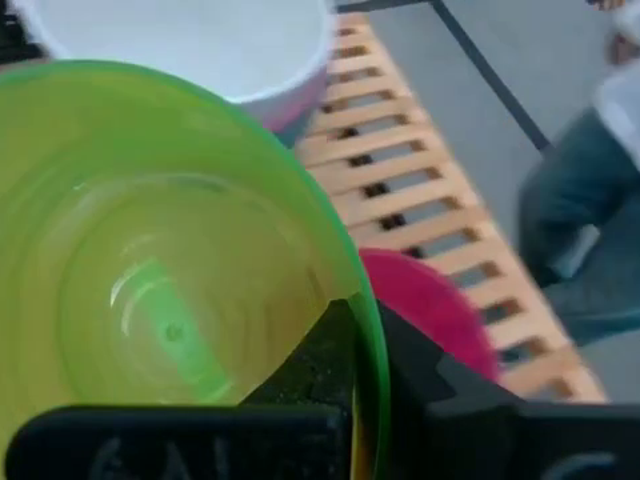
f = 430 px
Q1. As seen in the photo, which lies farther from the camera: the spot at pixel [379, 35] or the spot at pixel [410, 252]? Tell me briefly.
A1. The spot at pixel [379, 35] is the more distant one.

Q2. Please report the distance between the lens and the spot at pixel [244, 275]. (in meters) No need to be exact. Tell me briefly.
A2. I'd say 0.13 m.

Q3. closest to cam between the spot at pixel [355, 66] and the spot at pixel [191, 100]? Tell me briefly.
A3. The spot at pixel [191, 100] is closest.

